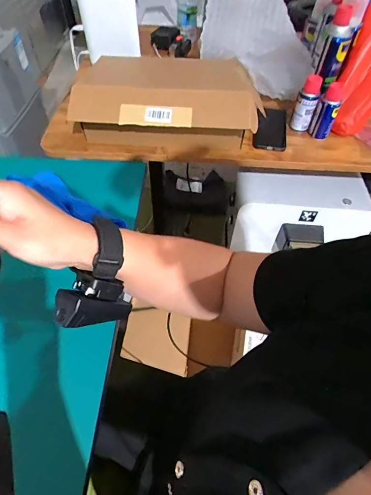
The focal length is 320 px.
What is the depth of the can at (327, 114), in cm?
73.3
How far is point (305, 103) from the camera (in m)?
0.718
